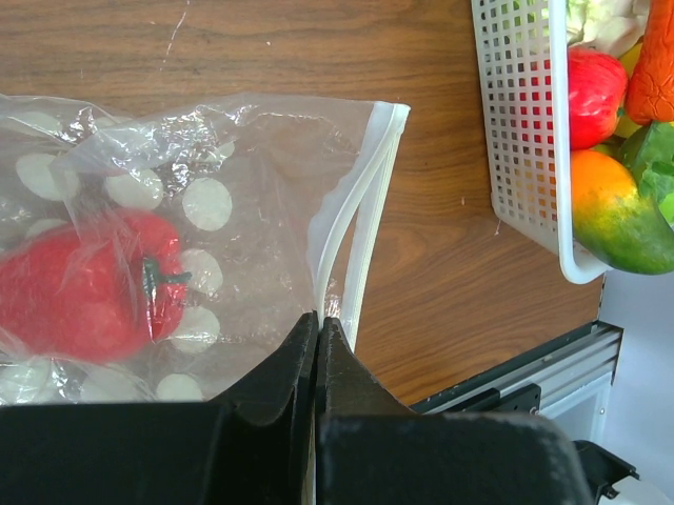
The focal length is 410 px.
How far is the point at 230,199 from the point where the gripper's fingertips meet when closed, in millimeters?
163

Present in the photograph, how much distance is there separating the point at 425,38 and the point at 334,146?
0.12m

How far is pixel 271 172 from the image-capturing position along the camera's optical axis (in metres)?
0.29

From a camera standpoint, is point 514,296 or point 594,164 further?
point 514,296

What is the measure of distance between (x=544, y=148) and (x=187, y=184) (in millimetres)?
259

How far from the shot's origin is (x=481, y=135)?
38.4cm

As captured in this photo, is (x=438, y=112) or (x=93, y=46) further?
(x=438, y=112)

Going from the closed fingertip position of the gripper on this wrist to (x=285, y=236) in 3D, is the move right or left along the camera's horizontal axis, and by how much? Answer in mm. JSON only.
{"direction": "left", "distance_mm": 33}

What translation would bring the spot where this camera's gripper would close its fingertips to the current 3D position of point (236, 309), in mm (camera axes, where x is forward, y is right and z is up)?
(145, -68, -14)

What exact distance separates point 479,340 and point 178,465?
0.47 metres

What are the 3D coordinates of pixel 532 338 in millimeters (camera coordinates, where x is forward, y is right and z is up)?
(511, 236, -103)

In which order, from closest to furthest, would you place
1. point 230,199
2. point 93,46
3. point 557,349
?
point 93,46, point 230,199, point 557,349

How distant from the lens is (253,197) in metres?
0.29

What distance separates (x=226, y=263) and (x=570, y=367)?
514mm

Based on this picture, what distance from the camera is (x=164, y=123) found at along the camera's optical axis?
0.25m

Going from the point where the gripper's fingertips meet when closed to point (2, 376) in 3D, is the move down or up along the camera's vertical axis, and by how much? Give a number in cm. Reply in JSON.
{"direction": "down", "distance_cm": 4.6}

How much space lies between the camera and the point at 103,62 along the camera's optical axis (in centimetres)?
22.7

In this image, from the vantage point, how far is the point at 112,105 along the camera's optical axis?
0.767 ft

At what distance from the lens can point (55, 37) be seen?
214mm

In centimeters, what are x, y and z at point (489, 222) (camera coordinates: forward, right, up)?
(41.8, 14.9, 3.4)

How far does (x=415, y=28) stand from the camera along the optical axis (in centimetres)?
32.1

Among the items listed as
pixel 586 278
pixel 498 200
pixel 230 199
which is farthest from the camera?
pixel 498 200

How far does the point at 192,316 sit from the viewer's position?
0.28 m

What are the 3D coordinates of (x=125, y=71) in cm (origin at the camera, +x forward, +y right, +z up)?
(23.3, -12.5, 10.6)

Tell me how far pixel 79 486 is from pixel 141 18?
0.27m

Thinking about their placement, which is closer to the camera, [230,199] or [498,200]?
[230,199]

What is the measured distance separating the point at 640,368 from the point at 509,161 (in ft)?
1.52
